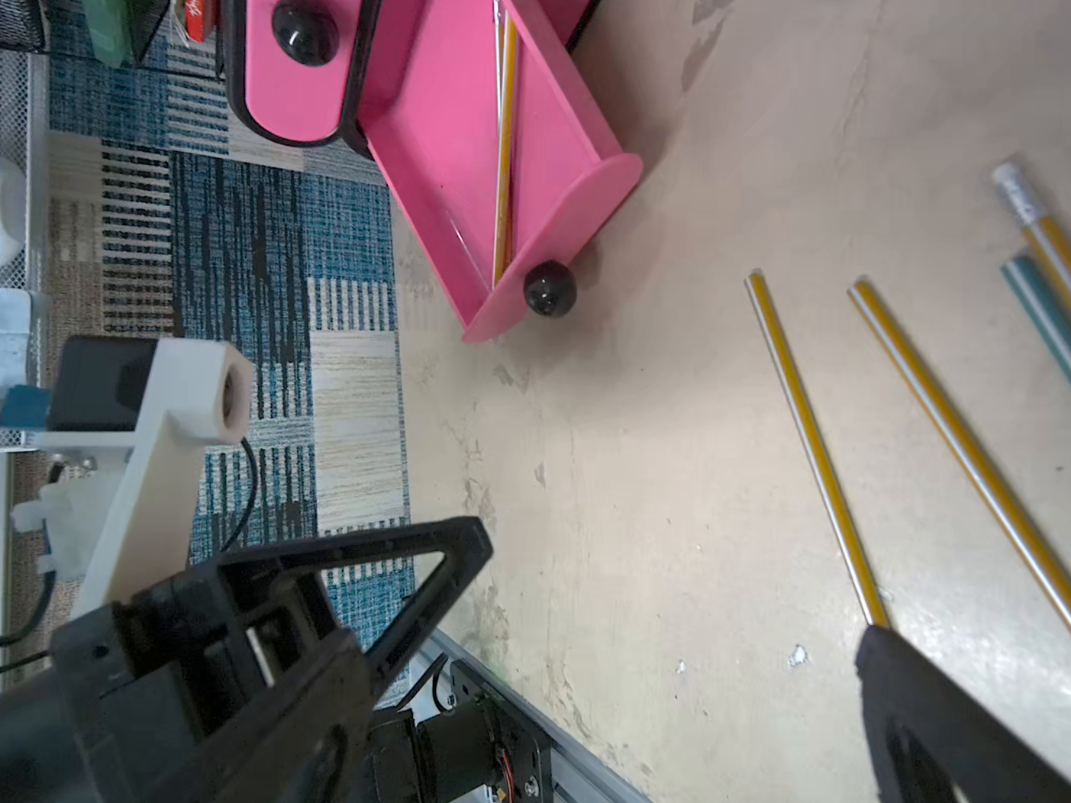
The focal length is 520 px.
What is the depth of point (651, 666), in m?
0.302
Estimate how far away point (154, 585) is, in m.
0.144
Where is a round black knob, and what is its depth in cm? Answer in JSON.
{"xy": [307, 33], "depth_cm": 26.6}
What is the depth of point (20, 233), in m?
0.496
